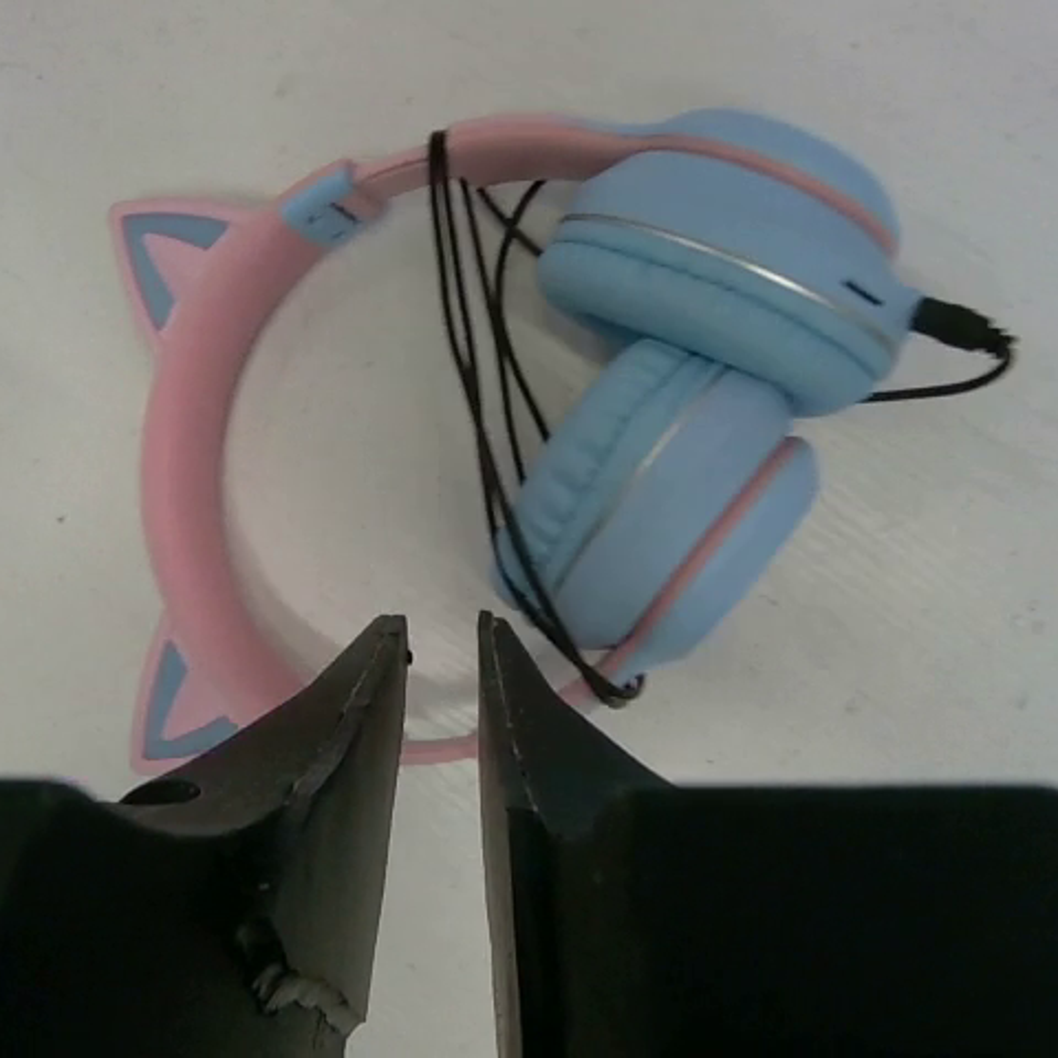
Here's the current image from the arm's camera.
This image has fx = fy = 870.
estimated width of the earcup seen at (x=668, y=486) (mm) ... 54
